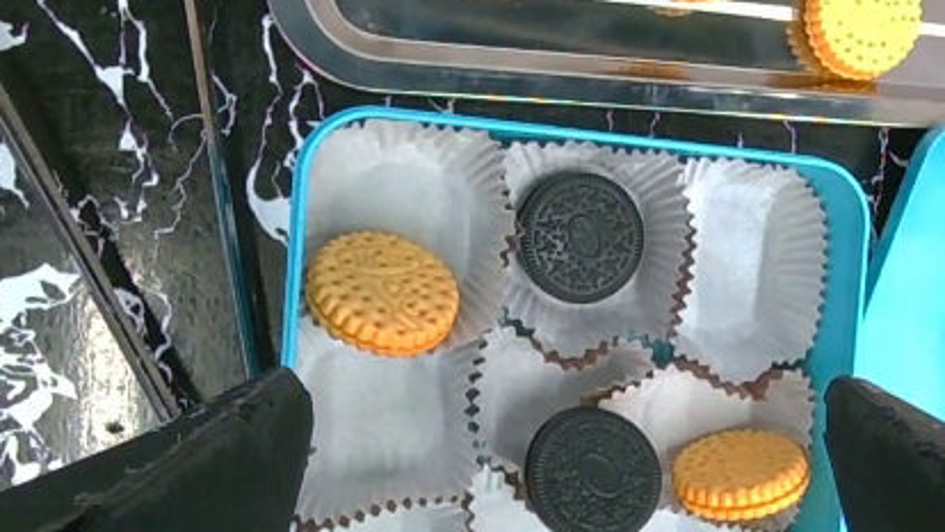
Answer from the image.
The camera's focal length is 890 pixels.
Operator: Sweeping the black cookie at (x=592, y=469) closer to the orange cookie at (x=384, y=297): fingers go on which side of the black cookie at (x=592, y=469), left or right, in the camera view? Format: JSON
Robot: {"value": "right"}
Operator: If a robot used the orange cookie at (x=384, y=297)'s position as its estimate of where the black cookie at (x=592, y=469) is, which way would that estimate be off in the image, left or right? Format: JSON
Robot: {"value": "left"}
